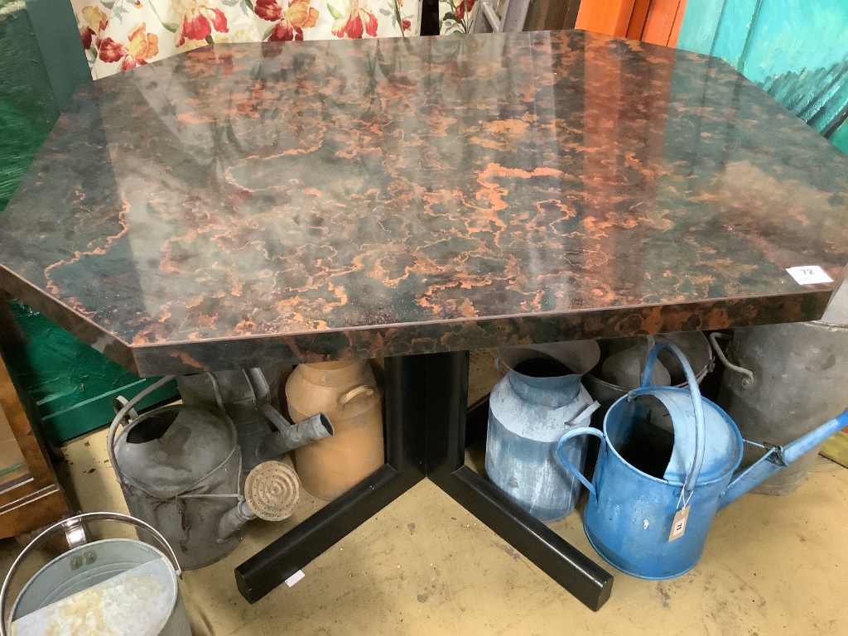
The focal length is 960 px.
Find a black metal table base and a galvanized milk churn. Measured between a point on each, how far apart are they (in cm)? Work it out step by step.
Black metal table base: pixel (436, 460), depth ≈ 196.2 cm
Galvanized milk churn: pixel (538, 423), depth ≈ 182.1 cm
Difference across the image ≈ 21.3 cm
Depth difference = 196.2 − 182.1 = 14.1 cm
Distance = √(difference across the image² + depth difference²) = √(21.3² + 14.1²) = 25.5 cm
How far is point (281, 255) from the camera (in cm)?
128.2
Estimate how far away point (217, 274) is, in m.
1.25
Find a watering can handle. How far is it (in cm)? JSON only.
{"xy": [695, 403], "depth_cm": 159.6}
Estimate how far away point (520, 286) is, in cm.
123.8
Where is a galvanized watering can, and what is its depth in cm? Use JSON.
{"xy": [195, 478], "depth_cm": 173.2}
